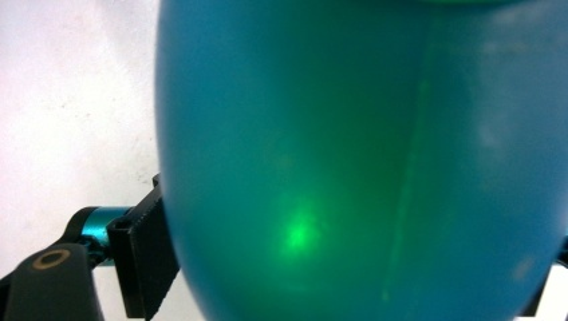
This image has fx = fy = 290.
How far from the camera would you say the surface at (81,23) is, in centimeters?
Around 23.0 cm
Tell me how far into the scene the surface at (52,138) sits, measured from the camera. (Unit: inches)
Around 8.0 in
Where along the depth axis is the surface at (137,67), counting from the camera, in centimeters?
Around 21.8 cm
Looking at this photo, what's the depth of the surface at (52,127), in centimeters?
Around 20.6 cm
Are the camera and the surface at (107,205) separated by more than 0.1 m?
Yes
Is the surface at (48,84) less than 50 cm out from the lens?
Yes
